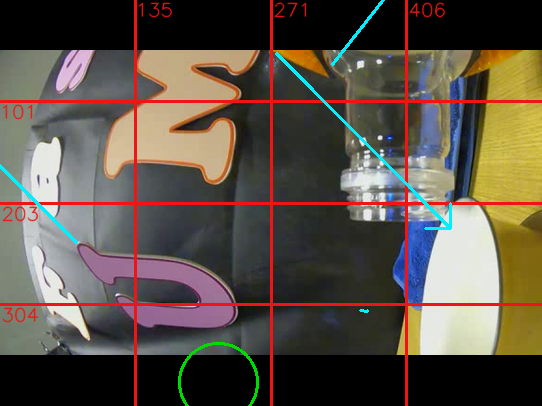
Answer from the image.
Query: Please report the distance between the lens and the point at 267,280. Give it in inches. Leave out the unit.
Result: 24.5
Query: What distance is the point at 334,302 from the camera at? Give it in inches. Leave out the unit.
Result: 24.6
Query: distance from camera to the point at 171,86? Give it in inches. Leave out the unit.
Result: 22.7
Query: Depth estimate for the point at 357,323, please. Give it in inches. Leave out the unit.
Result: 24.8
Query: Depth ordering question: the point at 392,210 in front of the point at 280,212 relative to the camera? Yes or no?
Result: Yes
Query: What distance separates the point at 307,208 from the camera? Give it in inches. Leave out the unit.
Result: 22.4
